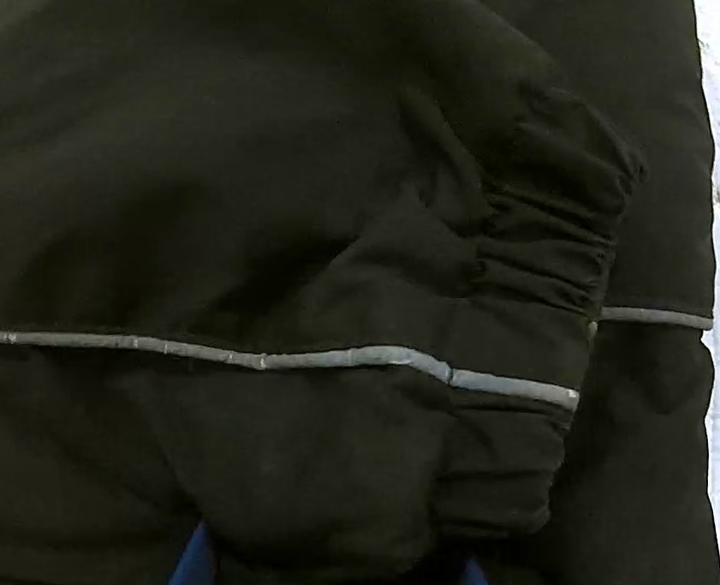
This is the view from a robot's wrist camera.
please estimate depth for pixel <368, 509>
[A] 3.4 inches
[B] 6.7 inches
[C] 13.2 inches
A
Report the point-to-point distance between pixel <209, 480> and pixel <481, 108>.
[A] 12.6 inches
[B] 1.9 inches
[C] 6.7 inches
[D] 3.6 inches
D
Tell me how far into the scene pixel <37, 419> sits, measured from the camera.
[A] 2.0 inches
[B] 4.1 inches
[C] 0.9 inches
B
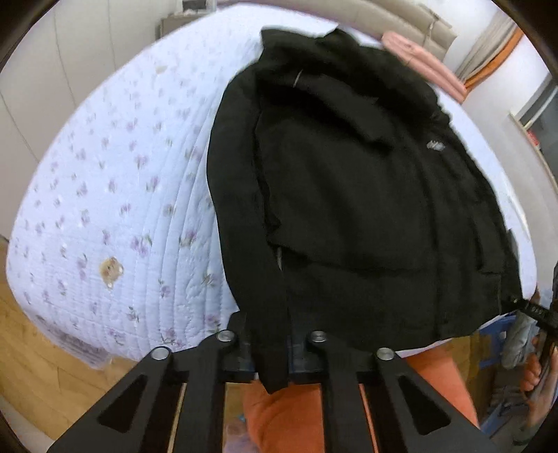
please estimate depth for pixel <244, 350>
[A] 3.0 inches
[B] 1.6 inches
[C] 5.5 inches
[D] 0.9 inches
A
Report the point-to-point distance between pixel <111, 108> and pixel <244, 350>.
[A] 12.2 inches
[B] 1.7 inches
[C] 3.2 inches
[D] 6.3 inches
A
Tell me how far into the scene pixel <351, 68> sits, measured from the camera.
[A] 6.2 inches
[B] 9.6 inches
B
